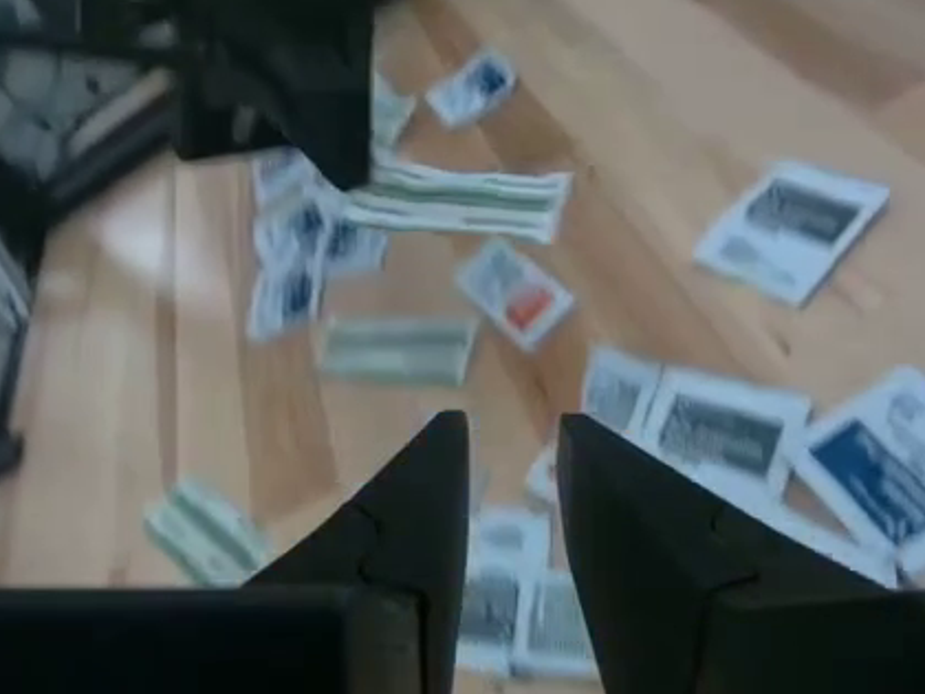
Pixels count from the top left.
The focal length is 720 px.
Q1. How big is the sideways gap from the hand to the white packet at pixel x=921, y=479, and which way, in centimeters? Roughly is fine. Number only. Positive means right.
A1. +13

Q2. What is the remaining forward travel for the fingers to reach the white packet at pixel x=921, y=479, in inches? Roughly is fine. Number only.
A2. 3

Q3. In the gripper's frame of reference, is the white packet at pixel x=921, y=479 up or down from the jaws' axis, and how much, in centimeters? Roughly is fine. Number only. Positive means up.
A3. -6

